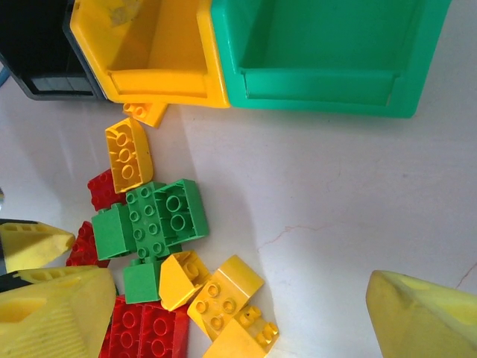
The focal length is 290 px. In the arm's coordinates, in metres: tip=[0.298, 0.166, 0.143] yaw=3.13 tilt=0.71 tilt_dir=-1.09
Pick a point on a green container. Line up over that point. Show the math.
Green container: pixel (343, 56)
Spot straight below the gripper: (306, 249)
Offset right in the image ~ 0.032 m
Offset up in the image ~ 0.141 m
Image right, in the arm's axes = (cos(yaw), sin(yaw)) = (cos(3.13), sin(3.13)) = (-1.000, 0.012)
Image up, in the arm's axes = (-sin(yaw), cos(yaw)) = (-0.012, -1.000)
Move = offset right * image right + offset up * image up = 0.032 * (-1.000, 0.012) + 0.141 * (-0.012, -1.000) = (-0.034, -0.141) m
Target = tip + move = (0.298, 0.166) + (-0.034, -0.141) = (0.264, 0.025) m
Length of the move = sqrt((-0.034)**2 + (-0.141)**2) = 0.145 m
Lined up before the move (within 0.02 m)? 0.145 >= 0.02, so no
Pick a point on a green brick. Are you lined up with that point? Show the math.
Green brick: pixel (112, 224)
Spot straight below the gripper: (306, 249)
Offset right in the image ~ -0.156 m
Offset up in the image ~ 0.016 m
Image right, in the arm's axes = (cos(yaw), sin(yaw)) = (cos(3.13), sin(3.13)) = (-1.000, 0.012)
Image up, in the arm's axes = (-sin(yaw), cos(yaw)) = (-0.012, -1.000)
Move = offset right * image right + offset up * image up = -0.156 * (-1.000, 0.012) + 0.016 * (-0.012, -1.000) = (0.156, -0.018) m
Target = tip + move = (0.298, 0.166) + (0.156, -0.018) = (0.454, 0.148) m
Length of the move = sqrt(0.156**2 + (-0.018)**2) = 0.157 m
Lined up (within 0.02 m)? 0.157 >= 0.02, so no
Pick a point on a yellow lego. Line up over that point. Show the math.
Yellow lego: pixel (128, 145)
Spot straight below the gripper: (306, 249)
Offset right in the image ~ -0.155 m
Offset up in the image ~ 0.086 m
Image right, in the arm's axes = (cos(yaw), sin(yaw)) = (cos(3.13), sin(3.13)) = (-1.000, 0.012)
Image up, in the arm's axes = (-sin(yaw), cos(yaw)) = (-0.012, -1.000)
Move = offset right * image right + offset up * image up = -0.155 * (-1.000, 0.012) + 0.086 * (-0.012, -1.000) = (0.154, -0.088) m
Target = tip + move = (0.298, 0.166) + (0.154, -0.088) = (0.452, 0.078) m
Length of the move = sqrt(0.154**2 + (-0.088)**2) = 0.177 m
Lined up before the move (within 0.02 m)? 0.177 >= 0.02, so no
